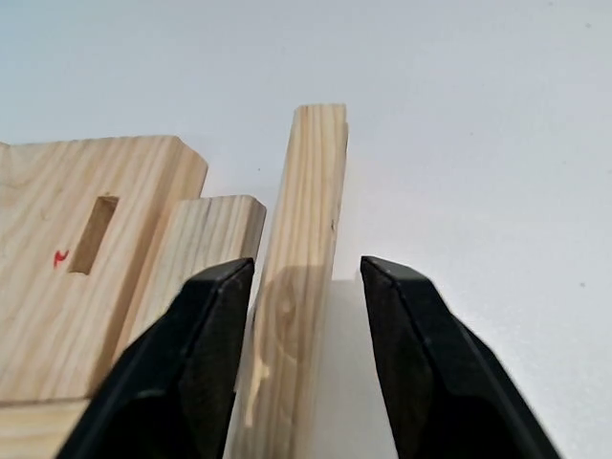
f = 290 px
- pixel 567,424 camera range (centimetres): 8.7
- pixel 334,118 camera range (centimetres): 12.7
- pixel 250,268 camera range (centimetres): 9.4
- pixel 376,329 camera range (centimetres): 8.6
